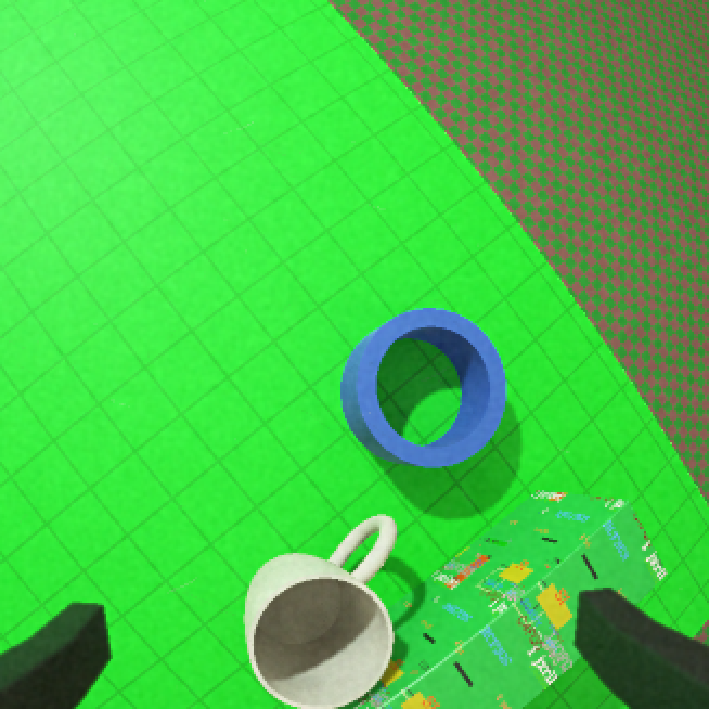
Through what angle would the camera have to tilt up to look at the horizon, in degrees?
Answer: 75°
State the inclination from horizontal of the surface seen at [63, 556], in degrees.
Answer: 0°
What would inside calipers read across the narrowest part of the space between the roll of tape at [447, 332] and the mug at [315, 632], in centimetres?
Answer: 3.5 cm
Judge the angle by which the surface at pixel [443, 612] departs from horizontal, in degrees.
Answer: 90°
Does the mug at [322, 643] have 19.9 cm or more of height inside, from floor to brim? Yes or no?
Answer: no
